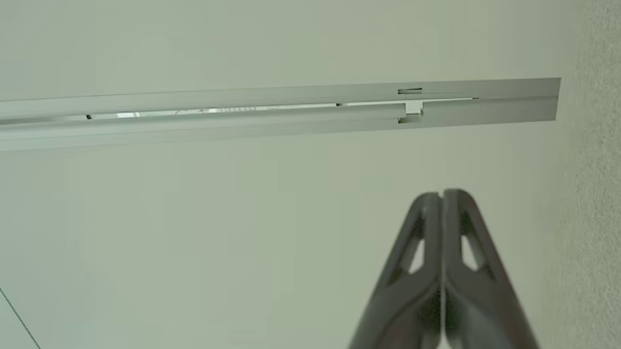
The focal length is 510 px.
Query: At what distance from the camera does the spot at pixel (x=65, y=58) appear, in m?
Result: 0.791 m
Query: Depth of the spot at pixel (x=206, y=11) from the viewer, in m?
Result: 0.719 m
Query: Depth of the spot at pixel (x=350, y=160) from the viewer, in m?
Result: 0.812 m
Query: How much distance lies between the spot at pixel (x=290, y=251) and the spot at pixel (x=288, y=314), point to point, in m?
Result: 0.160 m
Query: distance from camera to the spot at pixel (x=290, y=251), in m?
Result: 0.929 m
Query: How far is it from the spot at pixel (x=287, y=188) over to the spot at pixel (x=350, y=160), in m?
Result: 0.116 m
